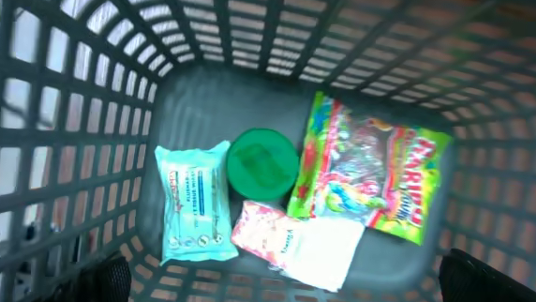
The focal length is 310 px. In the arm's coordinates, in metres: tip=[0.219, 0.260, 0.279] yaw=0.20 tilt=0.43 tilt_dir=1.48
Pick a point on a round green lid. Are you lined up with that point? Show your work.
Round green lid: pixel (262, 165)
Spot straight below the gripper: (259, 188)
Error right in the picture ≈ 0.003 m
Error up in the picture ≈ 0.021 m
Picture right, in the arm's axes = (cos(yaw), sin(yaw)) = (cos(0.20), sin(0.20)) = (0.980, 0.199)
Picture up, in the arm's axes = (-sin(yaw), cos(yaw)) = (-0.199, 0.980)
Move = error right × picture right + error up × picture up = 0.003 × (0.980, 0.199) + 0.021 × (-0.199, 0.980) = (-0.001, 0.021) m
Goal = tip + move = (0.219, 0.260) + (-0.001, 0.021) = (0.218, 0.281) m
Length of the move = √((-0.001)² + 0.021²) = 0.021 m
Lined up (within 0.02 m)? 0.021 ≥ 0.02, so no
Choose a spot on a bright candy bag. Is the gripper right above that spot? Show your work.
Bright candy bag: pixel (375, 170)
Spot straight below the gripper: (259, 188)
Error right in the picture ≈ 0.127 m
Error up in the picture ≈ 0.014 m
Picture right, in the arm's axes = (cos(yaw), sin(yaw)) = (cos(0.20), sin(0.20)) = (0.980, 0.199)
Picture up, in the arm's axes = (-sin(yaw), cos(yaw)) = (-0.199, 0.980)
Move = error right × picture right + error up × picture up = 0.127 × (0.980, 0.199) + 0.014 × (-0.199, 0.980) = (0.122, 0.039) m
Goal = tip + move = (0.219, 0.260) + (0.122, 0.039) = (0.341, 0.299) m
Length of the move = √(0.122² + 0.039²) = 0.128 m
Lined up (within 0.02 m)? 0.128 ≥ 0.02, so no
